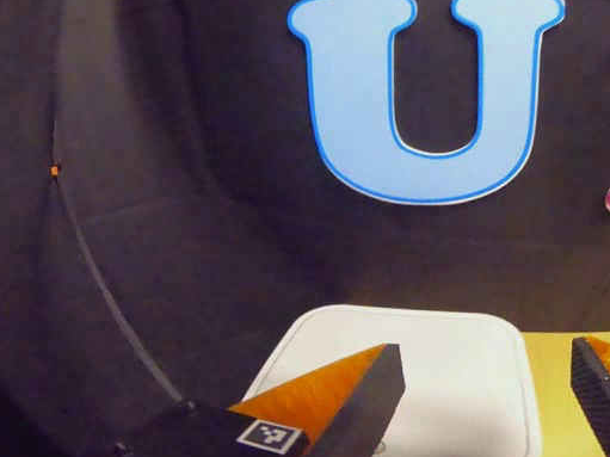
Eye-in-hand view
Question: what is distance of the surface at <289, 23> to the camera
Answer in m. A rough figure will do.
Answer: around 0.43 metres

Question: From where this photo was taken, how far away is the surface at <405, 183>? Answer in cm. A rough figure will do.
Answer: around 48 centimetres

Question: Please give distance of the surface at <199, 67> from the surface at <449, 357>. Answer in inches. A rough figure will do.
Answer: around 21 inches

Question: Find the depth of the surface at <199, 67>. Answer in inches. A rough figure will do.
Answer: around 21 inches

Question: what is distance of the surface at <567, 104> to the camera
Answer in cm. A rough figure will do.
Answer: around 33 centimetres

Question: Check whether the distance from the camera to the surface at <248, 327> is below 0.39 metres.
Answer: no

